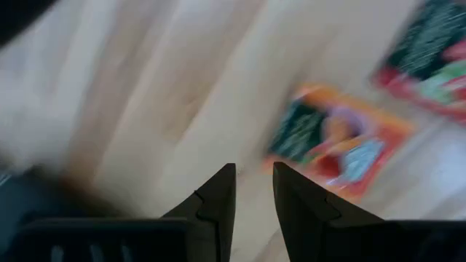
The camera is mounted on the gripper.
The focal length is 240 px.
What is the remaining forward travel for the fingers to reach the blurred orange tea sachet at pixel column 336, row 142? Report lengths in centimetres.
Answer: About 5.3cm.
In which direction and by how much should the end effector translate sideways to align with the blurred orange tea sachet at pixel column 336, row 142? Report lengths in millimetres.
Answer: That's 60mm to the right.
